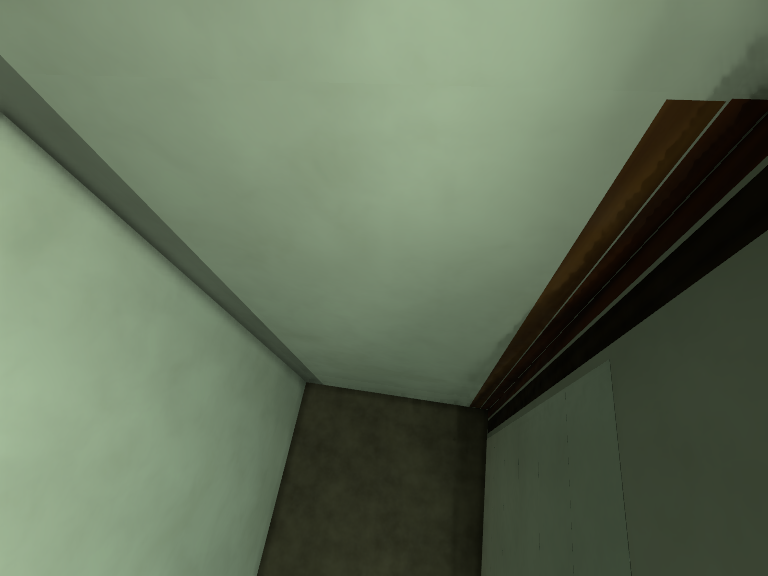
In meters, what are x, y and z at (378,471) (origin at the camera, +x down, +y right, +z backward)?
(0.883, -0.026, -1.825)

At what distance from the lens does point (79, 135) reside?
1.889 ft

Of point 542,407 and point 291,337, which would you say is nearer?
point 542,407

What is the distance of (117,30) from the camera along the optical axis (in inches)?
16.26

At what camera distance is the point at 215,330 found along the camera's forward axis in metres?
1.160

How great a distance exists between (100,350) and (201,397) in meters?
0.411

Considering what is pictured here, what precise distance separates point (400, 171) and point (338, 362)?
1.145 metres

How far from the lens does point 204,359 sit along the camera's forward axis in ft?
3.677

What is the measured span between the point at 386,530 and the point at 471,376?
88.0 centimetres

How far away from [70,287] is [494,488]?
154.6 centimetres

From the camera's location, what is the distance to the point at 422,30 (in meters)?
0.362

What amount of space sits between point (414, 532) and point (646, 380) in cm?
153.2

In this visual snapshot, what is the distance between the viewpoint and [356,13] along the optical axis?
0.358 m

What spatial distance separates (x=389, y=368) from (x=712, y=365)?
1.169 m

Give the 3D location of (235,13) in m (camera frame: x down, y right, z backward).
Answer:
(-0.272, -0.147, -0.376)

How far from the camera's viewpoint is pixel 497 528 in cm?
139.1

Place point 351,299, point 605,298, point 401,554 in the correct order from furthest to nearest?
point 401,554 > point 351,299 > point 605,298

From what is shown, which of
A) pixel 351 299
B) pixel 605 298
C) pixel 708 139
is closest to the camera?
pixel 708 139

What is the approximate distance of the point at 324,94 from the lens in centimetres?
44.2

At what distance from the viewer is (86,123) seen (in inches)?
21.66

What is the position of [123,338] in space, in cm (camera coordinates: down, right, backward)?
(10.9, -56.5, -82.2)

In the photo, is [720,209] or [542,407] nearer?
[720,209]
